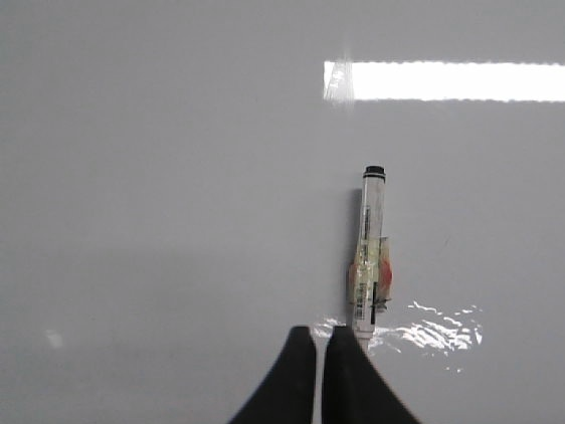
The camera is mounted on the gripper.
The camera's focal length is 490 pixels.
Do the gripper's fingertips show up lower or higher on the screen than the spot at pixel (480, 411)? higher
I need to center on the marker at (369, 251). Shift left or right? right
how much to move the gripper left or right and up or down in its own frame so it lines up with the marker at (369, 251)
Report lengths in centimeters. right by 3.4; down by 6.1
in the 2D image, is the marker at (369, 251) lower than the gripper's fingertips no
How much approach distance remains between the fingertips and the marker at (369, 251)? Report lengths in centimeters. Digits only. 20.0
